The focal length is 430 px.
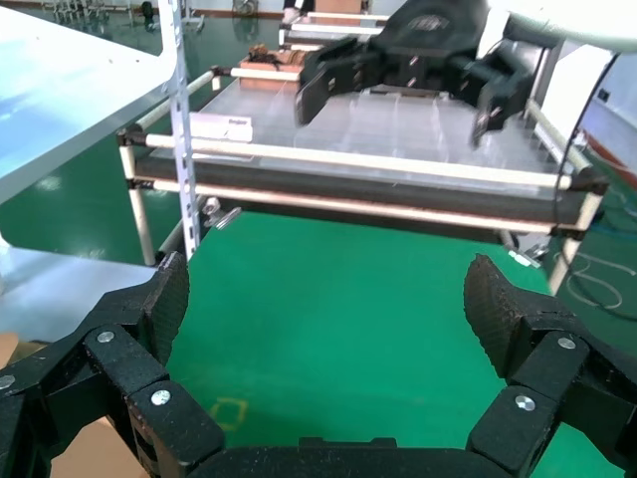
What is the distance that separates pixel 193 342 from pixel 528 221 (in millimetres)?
720

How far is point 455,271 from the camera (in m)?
0.749

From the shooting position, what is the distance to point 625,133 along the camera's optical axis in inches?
108.88

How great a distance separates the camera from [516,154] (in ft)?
3.741

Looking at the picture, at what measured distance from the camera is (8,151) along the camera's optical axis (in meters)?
0.399

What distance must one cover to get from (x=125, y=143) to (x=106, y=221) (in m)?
1.310

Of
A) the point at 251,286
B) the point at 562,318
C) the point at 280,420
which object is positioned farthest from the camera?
the point at 251,286

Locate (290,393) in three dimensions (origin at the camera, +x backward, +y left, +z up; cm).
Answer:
(-52.7, 3.5, -19.0)

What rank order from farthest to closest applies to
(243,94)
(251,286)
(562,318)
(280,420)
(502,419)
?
(243,94) → (251,286) → (280,420) → (562,318) → (502,419)

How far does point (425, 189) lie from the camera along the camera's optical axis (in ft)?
3.115

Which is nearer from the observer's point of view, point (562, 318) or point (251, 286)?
point (562, 318)

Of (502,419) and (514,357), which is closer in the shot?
(502,419)

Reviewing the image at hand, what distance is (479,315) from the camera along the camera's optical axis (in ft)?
0.487

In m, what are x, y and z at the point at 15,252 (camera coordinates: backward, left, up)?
(-0.910, 0.656, -0.029)

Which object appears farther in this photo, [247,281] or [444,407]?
[247,281]

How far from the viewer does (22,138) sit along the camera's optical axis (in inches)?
16.59

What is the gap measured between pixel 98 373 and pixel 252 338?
0.511 m

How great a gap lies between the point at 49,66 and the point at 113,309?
621mm

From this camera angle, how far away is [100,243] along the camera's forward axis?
2035mm

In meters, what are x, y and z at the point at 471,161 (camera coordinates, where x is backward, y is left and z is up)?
(-1.085, -0.378, 0.191)

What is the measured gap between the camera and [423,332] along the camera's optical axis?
62.7 cm

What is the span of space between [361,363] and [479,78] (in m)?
0.398

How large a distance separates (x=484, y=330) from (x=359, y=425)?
0.399 meters
